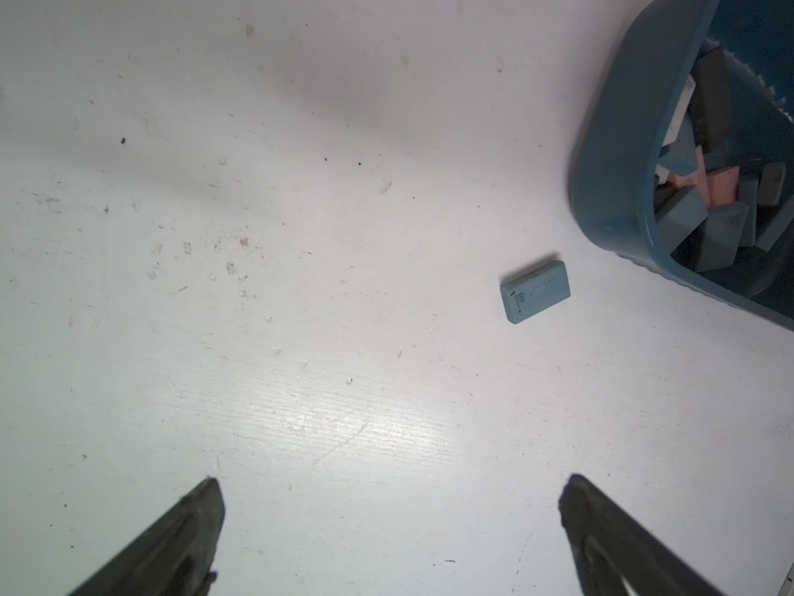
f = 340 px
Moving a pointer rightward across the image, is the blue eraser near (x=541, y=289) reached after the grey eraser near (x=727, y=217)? no
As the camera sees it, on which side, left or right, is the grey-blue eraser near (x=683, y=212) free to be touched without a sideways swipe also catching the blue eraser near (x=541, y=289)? right
